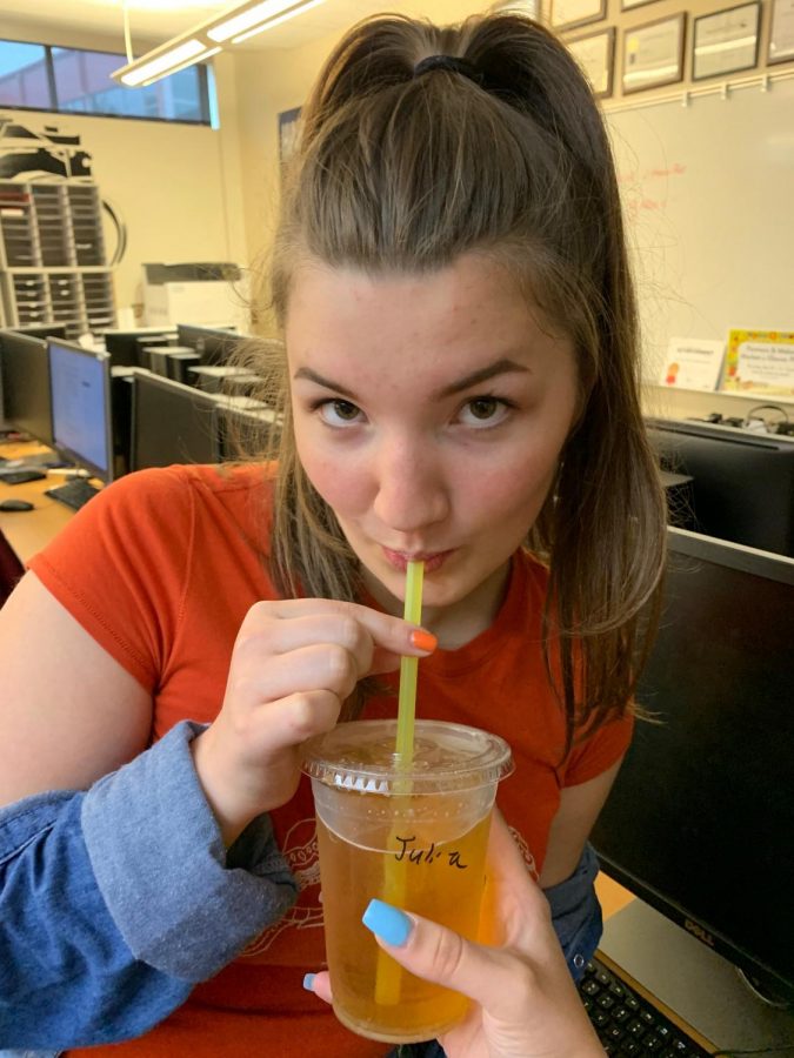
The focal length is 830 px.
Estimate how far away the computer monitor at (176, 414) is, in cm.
247.7
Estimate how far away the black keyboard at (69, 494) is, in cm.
311.5
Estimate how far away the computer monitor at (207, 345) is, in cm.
343.0
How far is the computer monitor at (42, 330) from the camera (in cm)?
415.6
